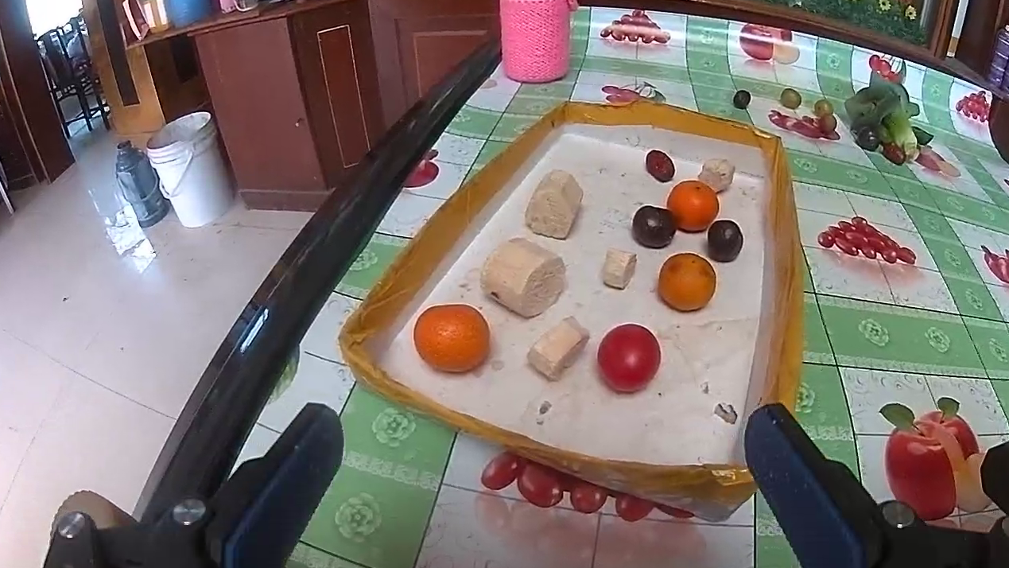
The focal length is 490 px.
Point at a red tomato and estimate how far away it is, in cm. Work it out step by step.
Pixel: (630, 356)
Edge pixels: (628, 323), (628, 394)
Apparent span = 394 - 323 = 71 px
Real span ~ 3.2 cm
Depth = focal length * real span / apparent span = 490 * 3.2 / 71 = 22.1 cm
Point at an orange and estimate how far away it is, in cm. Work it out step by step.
Pixel: (451, 336)
Edge pixels: (413, 339), (490, 339)
Apparent span = 490 - 413 = 77 px
Real span ~ 3.6 cm
Depth = focal length * real span / apparent span = 490 * 3.6 / 77 = 22.9 cm
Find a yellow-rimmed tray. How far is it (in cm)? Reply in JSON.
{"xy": [786, 275], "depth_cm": 23.1}
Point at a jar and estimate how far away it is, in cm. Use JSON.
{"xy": [536, 13], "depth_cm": 45.9}
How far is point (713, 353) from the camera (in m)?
0.240
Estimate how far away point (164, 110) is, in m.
1.457
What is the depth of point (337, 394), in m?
0.220
